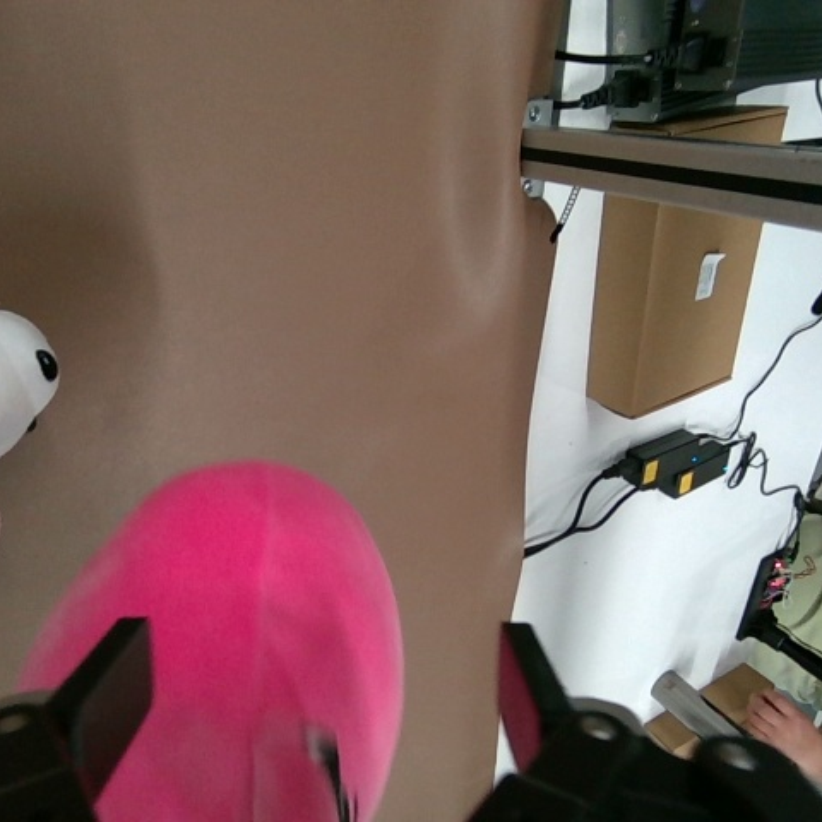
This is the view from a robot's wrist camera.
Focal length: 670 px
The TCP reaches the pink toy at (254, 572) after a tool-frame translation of 0.9 in to the left, 0.6 in up and 1.2 in forward.
